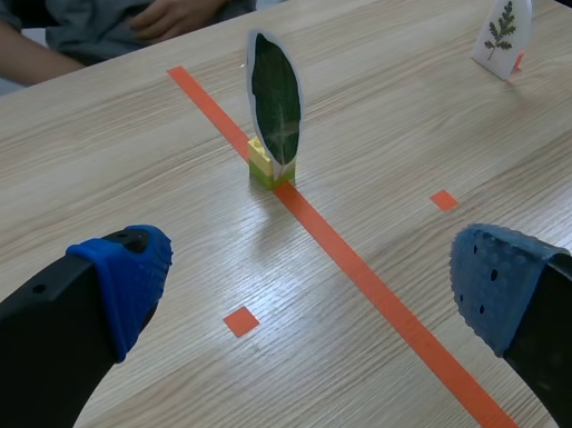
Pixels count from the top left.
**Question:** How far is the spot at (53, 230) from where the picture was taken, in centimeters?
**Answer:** Roughly 37.9cm.

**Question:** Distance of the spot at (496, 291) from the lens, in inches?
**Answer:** It's 4.0in away.

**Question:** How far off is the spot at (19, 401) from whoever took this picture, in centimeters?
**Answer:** 7.1cm or so.

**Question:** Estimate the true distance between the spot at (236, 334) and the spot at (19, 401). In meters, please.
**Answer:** Around 0.257m, point to point.

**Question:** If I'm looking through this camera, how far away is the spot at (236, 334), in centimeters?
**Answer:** It's 32.1cm away.

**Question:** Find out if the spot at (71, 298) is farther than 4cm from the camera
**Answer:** yes

